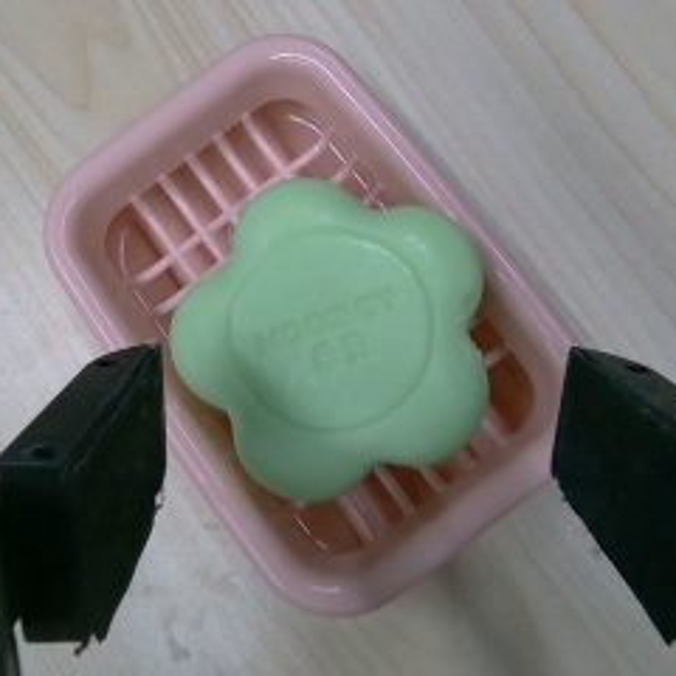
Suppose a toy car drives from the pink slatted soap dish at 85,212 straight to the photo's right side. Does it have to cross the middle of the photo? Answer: yes
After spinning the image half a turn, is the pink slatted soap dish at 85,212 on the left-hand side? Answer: no
